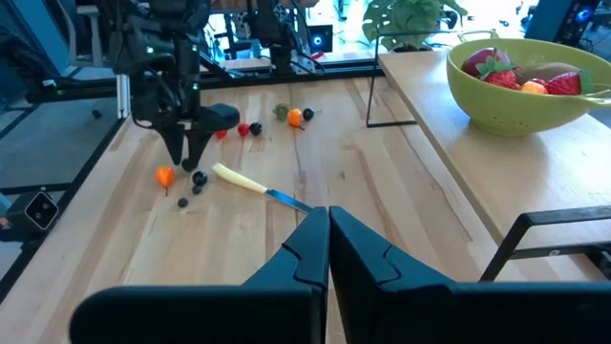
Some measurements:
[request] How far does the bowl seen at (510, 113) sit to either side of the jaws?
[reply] 7.1 in right
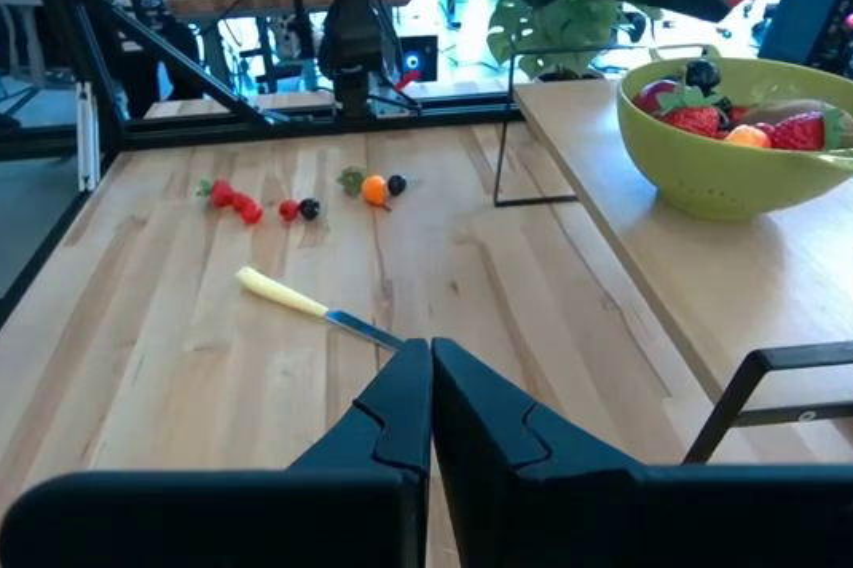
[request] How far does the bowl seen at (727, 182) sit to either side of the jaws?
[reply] 7.1 in right
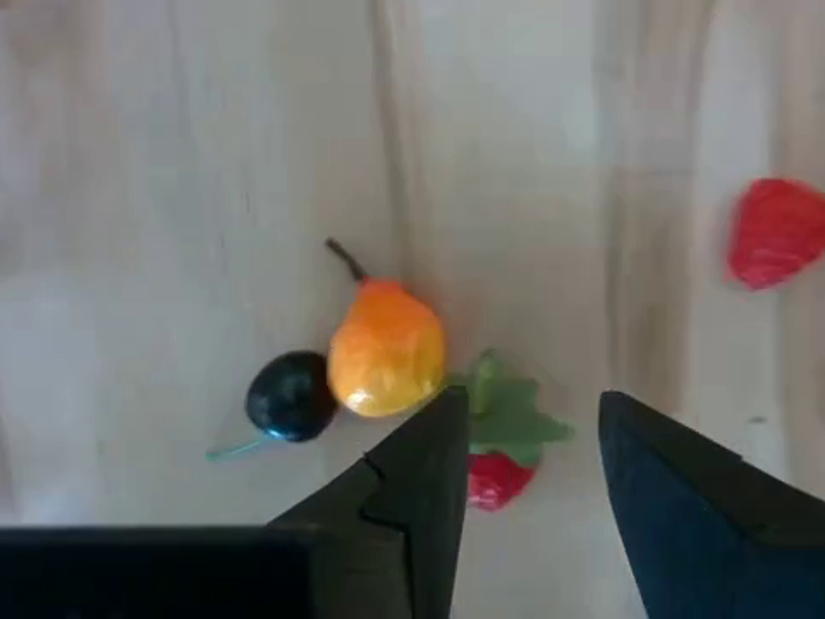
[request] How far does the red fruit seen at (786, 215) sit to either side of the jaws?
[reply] 2.5 in right
